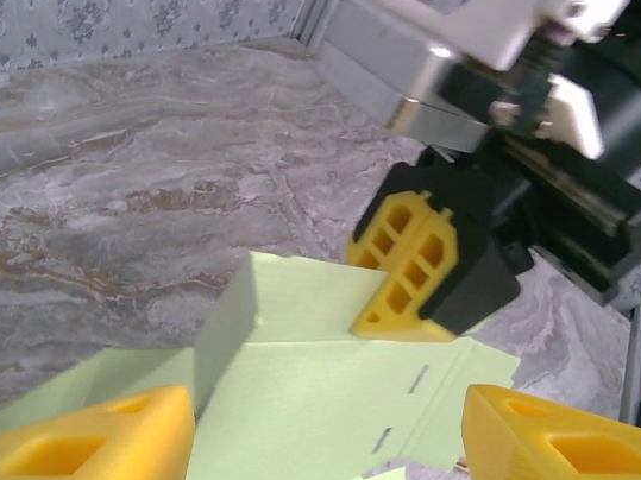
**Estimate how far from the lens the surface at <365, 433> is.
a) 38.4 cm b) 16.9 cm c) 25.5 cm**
c) 25.5 cm

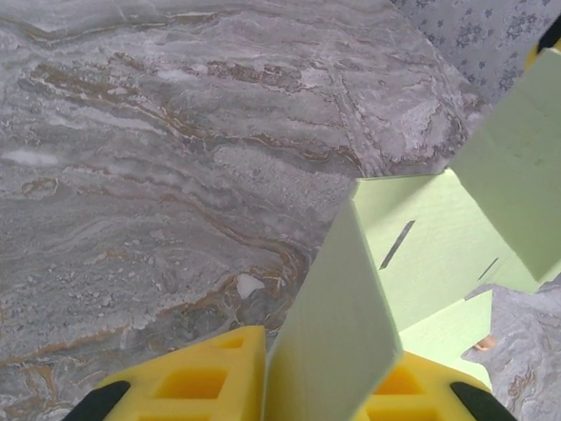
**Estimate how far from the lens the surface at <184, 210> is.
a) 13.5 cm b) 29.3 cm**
b) 29.3 cm

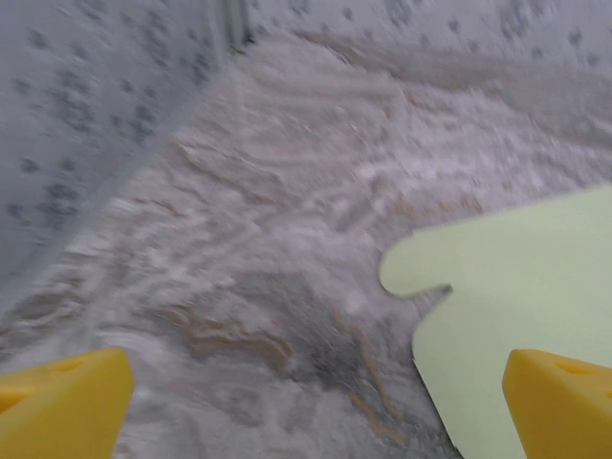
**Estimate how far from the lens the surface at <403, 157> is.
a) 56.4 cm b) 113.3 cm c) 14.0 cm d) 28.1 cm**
d) 28.1 cm

